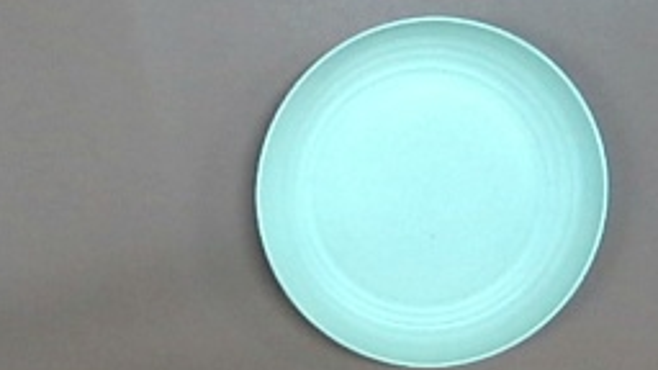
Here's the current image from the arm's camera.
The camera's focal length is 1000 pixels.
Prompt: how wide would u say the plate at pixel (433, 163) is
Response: roughly 22.3 cm

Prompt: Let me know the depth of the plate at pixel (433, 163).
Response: roughly 65.0 cm

